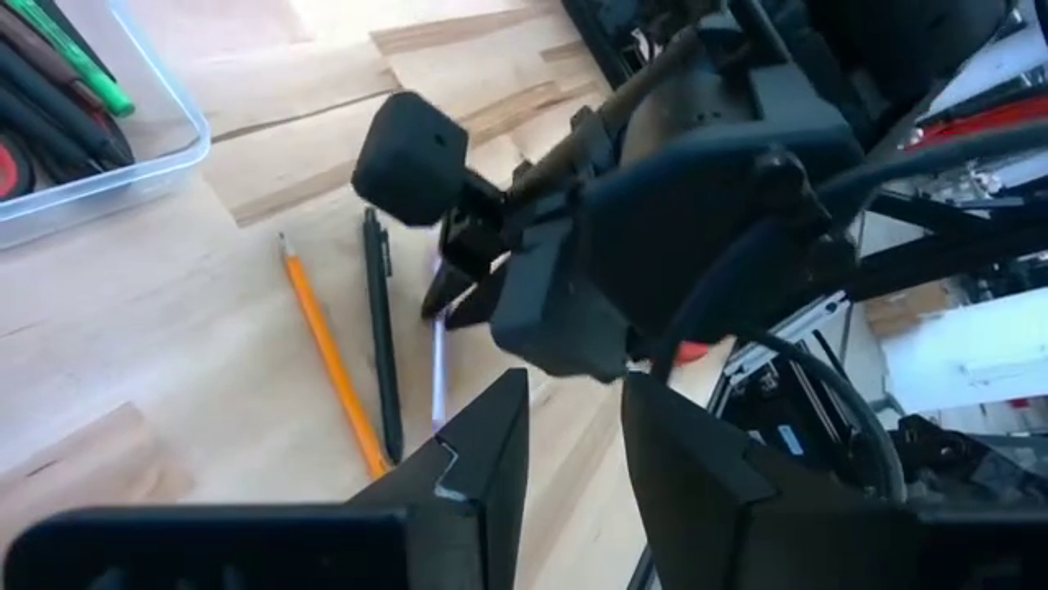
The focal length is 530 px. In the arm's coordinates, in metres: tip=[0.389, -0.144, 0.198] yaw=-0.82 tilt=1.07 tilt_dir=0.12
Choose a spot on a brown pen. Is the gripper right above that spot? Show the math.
Brown pen: pixel (30, 46)
Where the gripper would land: (228, 473)
Gap right in the picture: about -0.113 m
Gap up in the picture: about 0.150 m
Picture right, in the arm's axes = (cos(yaw), sin(yaw)) = (cos(-0.82), sin(-0.82)) = (0.682, -0.731)
Picture up, in the arm's axes = (-sin(yaw), cos(yaw)) = (0.731, 0.682)
Move = gap right * picture right + gap up * picture up = -0.113 * (0.682, -0.731) + 0.150 * (0.731, 0.682) = (0.033, 0.185) m
Target = tip + move = (0.389, -0.144) + (0.033, 0.185) = (0.422, 0.041) m
Distance to move = sqrt(0.033^2 + 0.185^2) = 0.188 m
Lined up (within 0.02 m)? 0.188 >= 0.02, so no
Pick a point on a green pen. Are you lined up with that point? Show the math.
Green pen: pixel (100, 82)
Where the gripper would land: (228, 473)
Gap right in the picture: about -0.091 m
Gap up in the picture: about 0.148 m
Picture right, in the arm's axes = (cos(yaw), sin(yaw)) = (cos(-0.82), sin(-0.82)) = (0.682, -0.731)
Picture up, in the arm's axes = (-sin(yaw), cos(yaw)) = (0.731, 0.682)
Move = gap right * picture right + gap up * picture up = -0.091 * (0.682, -0.731) + 0.148 * (0.731, 0.682) = (0.046, 0.167) m
Target = tip + move = (0.389, -0.144) + (0.046, 0.167) = (0.435, 0.023) m
Distance to move = sqrt(0.046^2 + 0.167^2) = 0.173 m
Lined up (within 0.02 m)? 0.173 >= 0.02, so no
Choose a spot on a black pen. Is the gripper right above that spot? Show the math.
Black pen: pixel (377, 238)
Where the gripper would land: (228, 473)
Gap right in the picture: about 0.048 m
Gap up in the picture: about 0.136 m
Picture right, in the arm's axes = (cos(yaw), sin(yaw)) = (cos(-0.82), sin(-0.82)) = (0.682, -0.731)
Picture up, in the arm's axes = (-sin(yaw), cos(yaw)) = (0.731, 0.682)
Move = gap right * picture right + gap up * picture up = 0.048 * (0.682, -0.731) + 0.136 * (0.731, 0.682) = (0.132, 0.058) m
Target = tip + move = (0.389, -0.144) + (0.132, 0.058) = (0.521, -0.086) m
Distance to move = sqrt(0.132^2 + 0.058^2) = 0.144 m
Lined up (within 0.02 m)? 0.144 >= 0.02, so no
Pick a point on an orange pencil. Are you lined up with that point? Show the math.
Orange pencil: pixel (369, 443)
Where the gripper would land: (228, 473)
Gap right in the picture: about 0.062 m
Gap up in the picture: about 0.021 m
Picture right, in the arm's axes = (cos(yaw), sin(yaw)) = (cos(-0.82), sin(-0.82)) = (0.682, -0.731)
Picture up, in the arm's axes = (-sin(yaw), cos(yaw)) = (0.731, 0.682)
Move = gap right * picture right + gap up * picture up = 0.062 * (0.682, -0.731) + 0.021 * (0.731, 0.682) = (0.058, -0.031) m
Target = tip + move = (0.389, -0.144) + (0.058, -0.031) = (0.447, -0.175) m
Distance to move = sqrt(0.058^2 + (-0.031)^2) = 0.066 m
Lined up (within 0.02 m)? 0.066 >= 0.02, so no
